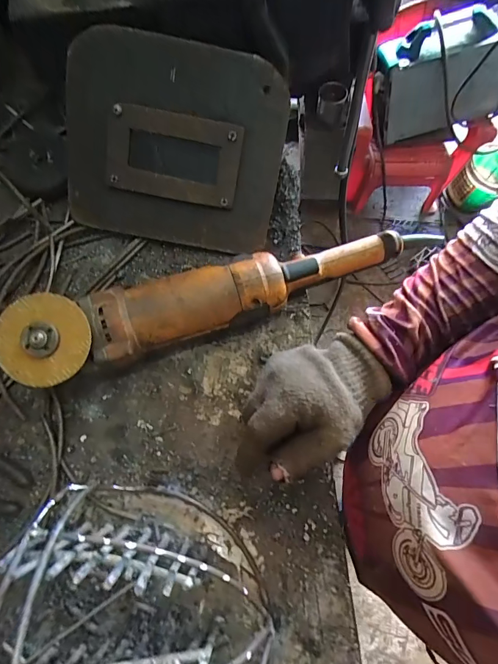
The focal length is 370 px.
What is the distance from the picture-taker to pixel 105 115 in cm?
37.1

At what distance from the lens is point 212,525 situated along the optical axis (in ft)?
1.147

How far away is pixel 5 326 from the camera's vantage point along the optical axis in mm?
306

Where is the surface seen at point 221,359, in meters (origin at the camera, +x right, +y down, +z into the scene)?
(-0.029, 0.029, 0.392)

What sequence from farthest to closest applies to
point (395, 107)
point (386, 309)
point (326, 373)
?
point (395, 107), point (386, 309), point (326, 373)

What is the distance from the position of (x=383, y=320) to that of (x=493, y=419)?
0.118 m

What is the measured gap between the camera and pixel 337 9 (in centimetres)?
36.7

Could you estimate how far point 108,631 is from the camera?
0.323 meters

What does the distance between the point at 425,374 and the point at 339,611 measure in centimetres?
21.7

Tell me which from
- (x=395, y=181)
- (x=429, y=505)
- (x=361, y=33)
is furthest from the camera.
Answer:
(x=395, y=181)

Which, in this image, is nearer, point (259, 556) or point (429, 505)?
point (429, 505)

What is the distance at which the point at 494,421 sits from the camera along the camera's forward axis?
0.234 meters

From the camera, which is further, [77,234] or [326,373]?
[77,234]

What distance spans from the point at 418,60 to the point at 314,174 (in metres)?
0.450

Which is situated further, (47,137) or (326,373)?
(47,137)

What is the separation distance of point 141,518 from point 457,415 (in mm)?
286

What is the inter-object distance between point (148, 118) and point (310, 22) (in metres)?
0.194

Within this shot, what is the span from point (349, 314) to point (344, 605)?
106.7 cm

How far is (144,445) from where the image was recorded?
370 mm

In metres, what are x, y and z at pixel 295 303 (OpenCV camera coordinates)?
(0.051, -0.032, 0.406)

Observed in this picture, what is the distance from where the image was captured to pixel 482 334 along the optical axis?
0.302 metres

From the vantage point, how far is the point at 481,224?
321 mm

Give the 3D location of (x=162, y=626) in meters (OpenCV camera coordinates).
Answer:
(-0.075, 0.254, 0.322)
